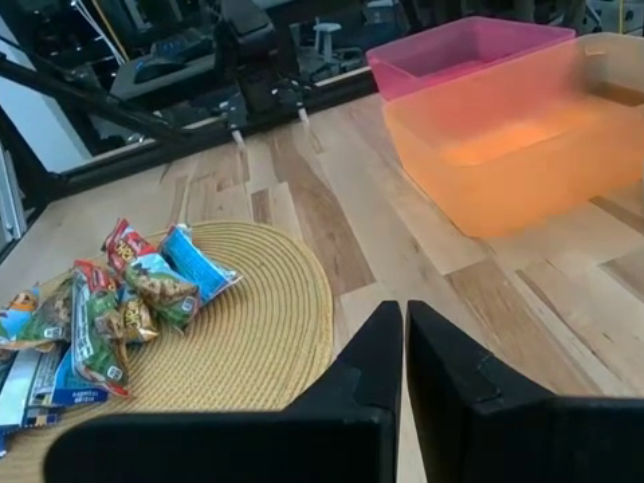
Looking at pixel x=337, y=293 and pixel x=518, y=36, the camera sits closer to pixel x=337, y=293.
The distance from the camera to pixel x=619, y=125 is 28.4 centimetres.
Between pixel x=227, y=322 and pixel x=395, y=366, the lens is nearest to pixel x=395, y=366.
